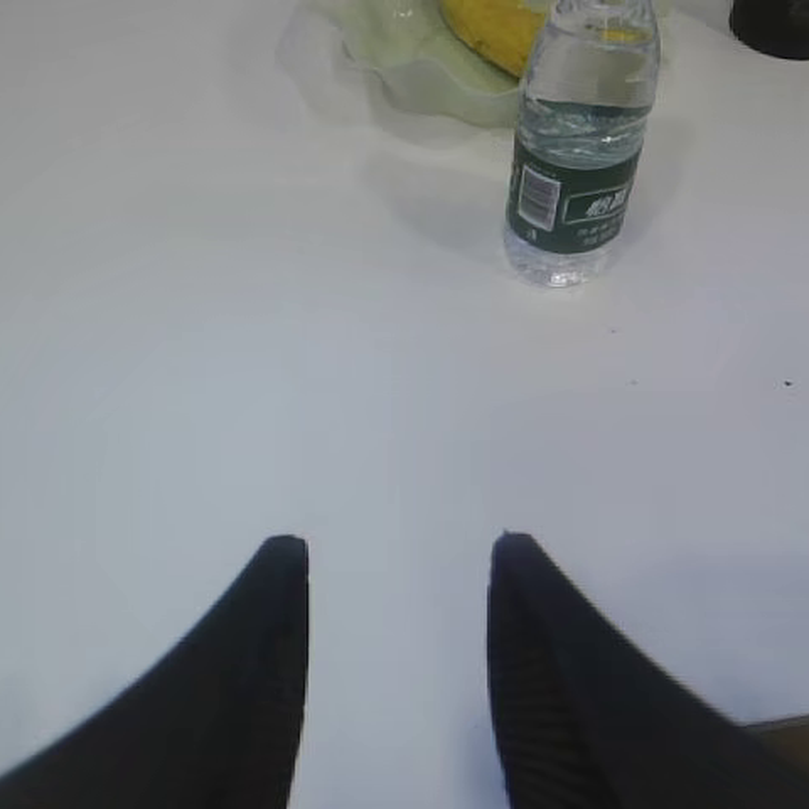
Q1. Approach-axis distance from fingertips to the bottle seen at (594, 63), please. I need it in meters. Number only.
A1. 0.265

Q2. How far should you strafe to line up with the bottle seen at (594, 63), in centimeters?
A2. right by 8.3

